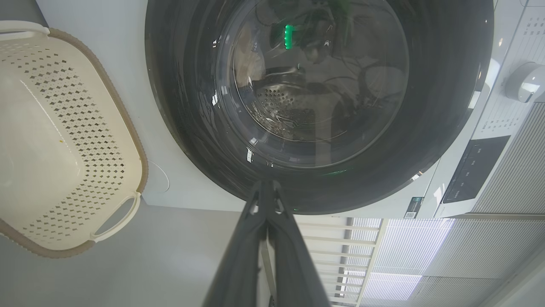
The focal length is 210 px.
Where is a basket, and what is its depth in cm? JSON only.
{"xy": [74, 162], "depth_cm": 40.3}
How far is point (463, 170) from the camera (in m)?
0.358
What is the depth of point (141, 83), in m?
0.365
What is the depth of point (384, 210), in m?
0.428
